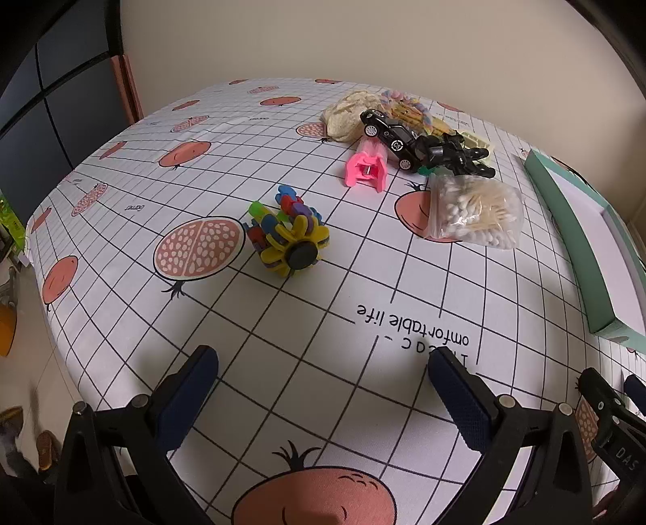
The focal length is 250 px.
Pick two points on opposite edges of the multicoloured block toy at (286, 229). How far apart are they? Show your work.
True size ≈ 3.9 cm
Endpoints: (255, 249), (317, 212)
Apparent size = √((317 - 255)² + (249 - 212)²) = 72 px
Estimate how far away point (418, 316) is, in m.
0.119
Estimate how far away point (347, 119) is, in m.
0.222
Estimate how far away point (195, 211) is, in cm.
16.7
